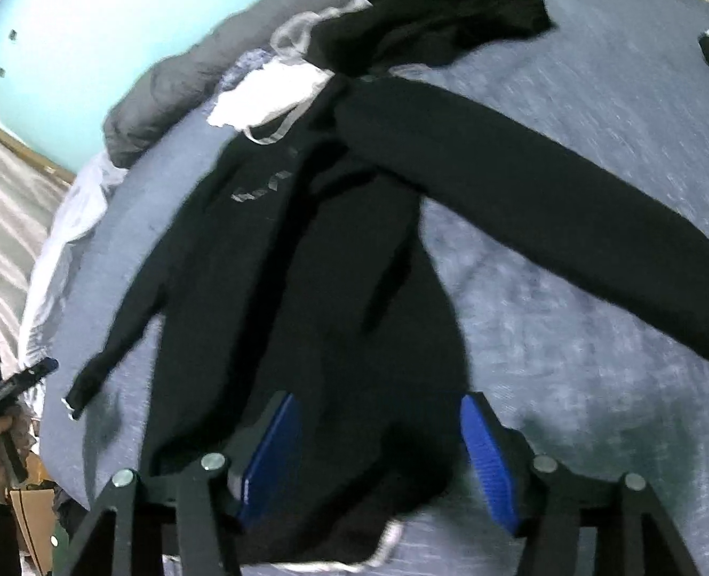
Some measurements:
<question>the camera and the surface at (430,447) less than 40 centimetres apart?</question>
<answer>yes</answer>
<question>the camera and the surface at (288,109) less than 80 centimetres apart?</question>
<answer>yes</answer>
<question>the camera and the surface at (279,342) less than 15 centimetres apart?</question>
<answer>no</answer>
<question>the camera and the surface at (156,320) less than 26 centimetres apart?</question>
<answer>no</answer>
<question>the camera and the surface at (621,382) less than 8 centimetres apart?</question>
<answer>no</answer>
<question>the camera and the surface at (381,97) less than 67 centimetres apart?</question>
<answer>yes</answer>
